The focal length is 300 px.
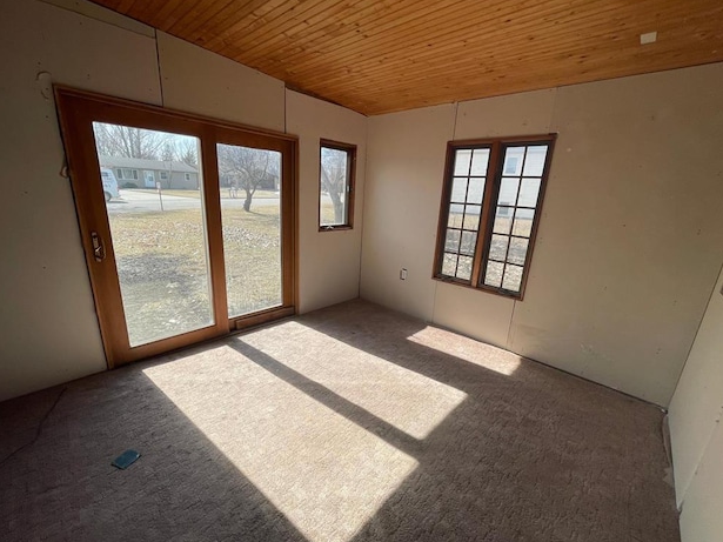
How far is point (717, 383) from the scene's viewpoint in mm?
1665

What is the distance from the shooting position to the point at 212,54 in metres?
2.63

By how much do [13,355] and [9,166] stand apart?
1268 mm

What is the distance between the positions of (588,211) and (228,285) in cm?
346

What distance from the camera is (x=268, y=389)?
2.39 metres

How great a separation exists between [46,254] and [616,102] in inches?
173

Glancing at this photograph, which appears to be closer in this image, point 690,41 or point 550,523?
point 550,523

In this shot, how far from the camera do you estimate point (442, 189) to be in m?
3.52

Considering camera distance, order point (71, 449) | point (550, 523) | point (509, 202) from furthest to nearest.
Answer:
point (509, 202)
point (71, 449)
point (550, 523)

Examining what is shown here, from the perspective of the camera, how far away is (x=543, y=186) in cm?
282

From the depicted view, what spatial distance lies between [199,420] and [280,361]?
848 mm

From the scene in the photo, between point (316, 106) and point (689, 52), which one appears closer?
point (689, 52)

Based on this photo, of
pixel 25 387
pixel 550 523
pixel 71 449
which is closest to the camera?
pixel 550 523

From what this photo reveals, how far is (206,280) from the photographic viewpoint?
3.01 m

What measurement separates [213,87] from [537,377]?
12.8ft

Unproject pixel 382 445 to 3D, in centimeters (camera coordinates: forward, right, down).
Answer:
(193, 14, 111)

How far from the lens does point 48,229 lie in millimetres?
2118

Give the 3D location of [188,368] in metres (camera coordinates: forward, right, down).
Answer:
(2.60, -1.48, 0.84)

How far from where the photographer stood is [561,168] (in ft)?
8.93

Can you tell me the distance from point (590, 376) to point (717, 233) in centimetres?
145

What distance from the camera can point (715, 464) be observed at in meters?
1.38

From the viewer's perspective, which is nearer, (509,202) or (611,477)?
(611,477)

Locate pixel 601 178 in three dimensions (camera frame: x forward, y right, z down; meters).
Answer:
(2.55, 2.00, -0.77)
